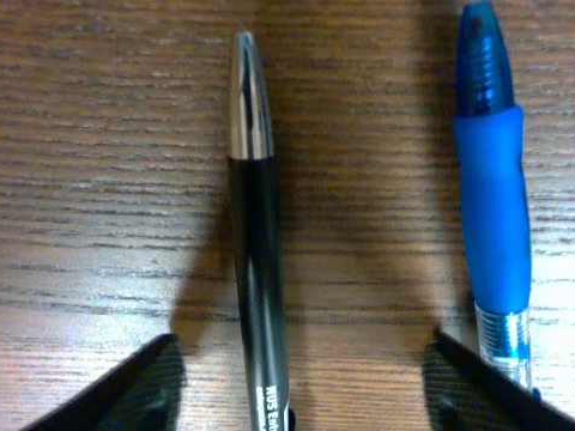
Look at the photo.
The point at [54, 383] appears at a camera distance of eleven centimetres.
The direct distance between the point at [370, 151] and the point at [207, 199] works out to three centimetres.
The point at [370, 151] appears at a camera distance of seven centimetres.
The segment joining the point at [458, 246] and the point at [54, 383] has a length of eleven centimetres.
